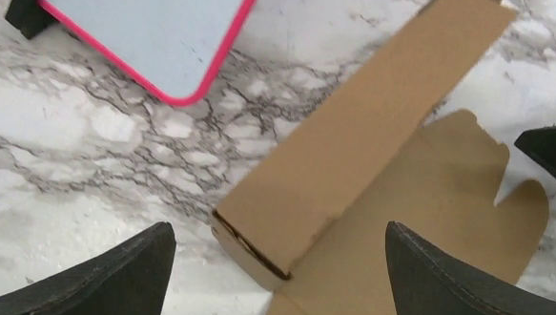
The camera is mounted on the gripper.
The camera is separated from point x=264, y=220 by 20 centimeters.
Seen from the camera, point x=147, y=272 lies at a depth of 12 centimeters.
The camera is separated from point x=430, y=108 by 23 centimeters.
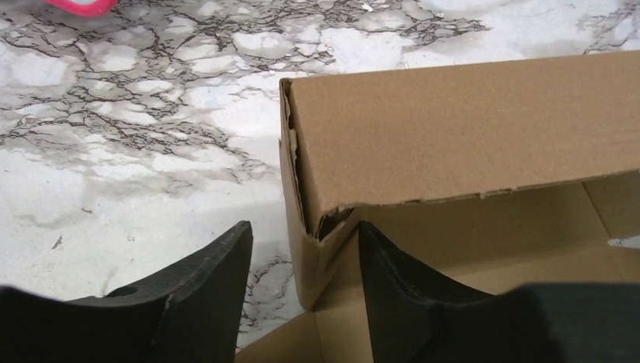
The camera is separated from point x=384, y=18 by 24 centimeters.
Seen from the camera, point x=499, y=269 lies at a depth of 18 centimeters.
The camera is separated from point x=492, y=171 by 9 centimeters.
